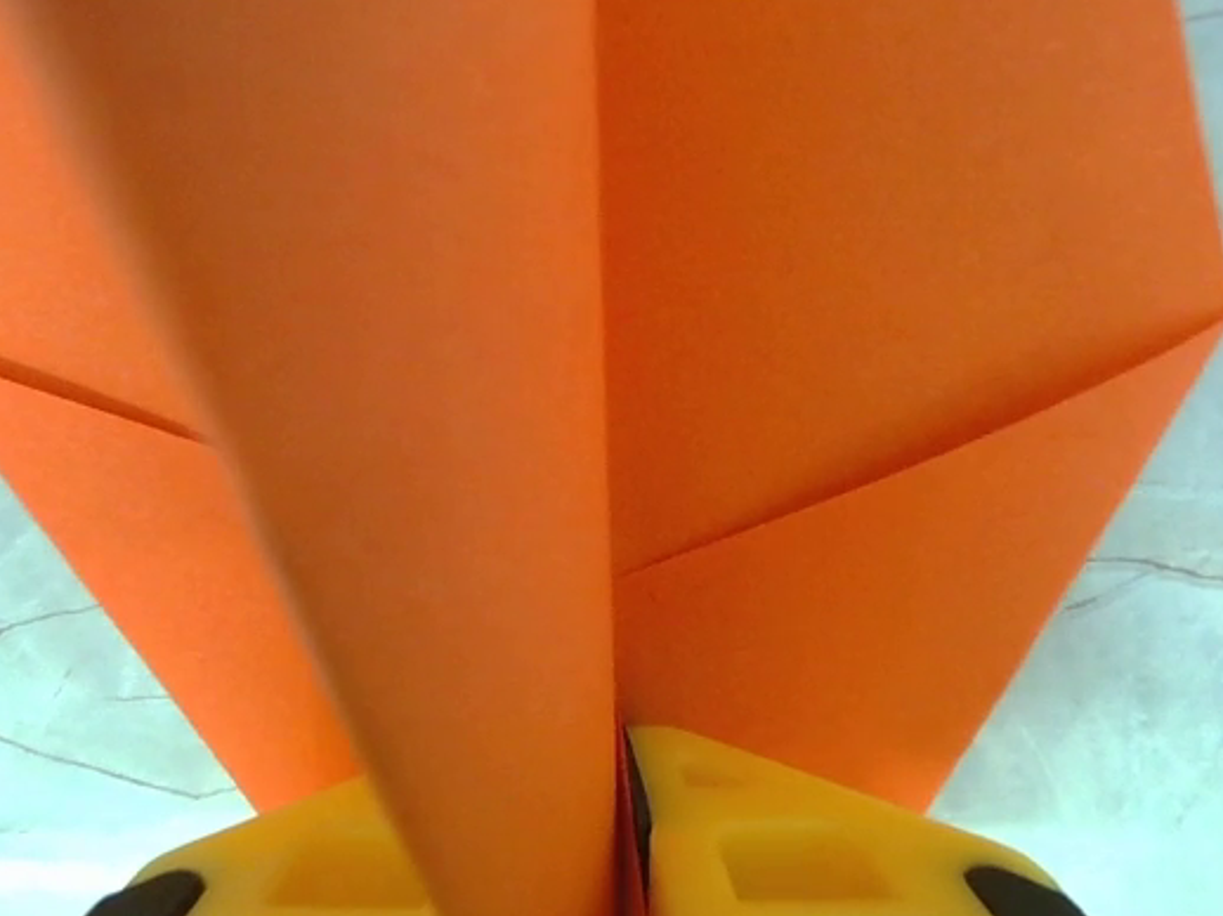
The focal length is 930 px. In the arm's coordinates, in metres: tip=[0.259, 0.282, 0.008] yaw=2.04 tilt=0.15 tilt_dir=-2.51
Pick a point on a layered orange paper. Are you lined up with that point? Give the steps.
Layered orange paper: at (666, 159)
Where the gripper would land: (579, 771)
Offset right in the image ≈ 0.007 m
Offset up in the image ≈ 0.059 m
Image right, in the arm's axes = (cos(yaw), sin(yaw)) = (cos(2.04), sin(2.04)) = (-0.452, 0.892)
Image up, in the arm's axes = (-sin(yaw), cos(yaw)) = (-0.892, -0.452)
Move = offset right × image right + offset up × image up = 0.007 × (-0.452, 0.892) + 0.059 × (-0.892, -0.452) = (-0.056, -0.020) m
Target = tip + move = (0.259, 0.282) + (-0.056, -0.020) = (0.203, 0.262) m
Distance to move = √((-0.056)² + (-0.020)²) = 0.059 m
Lined up (within 0.02 m)? 0.059 ≥ 0.02, so no
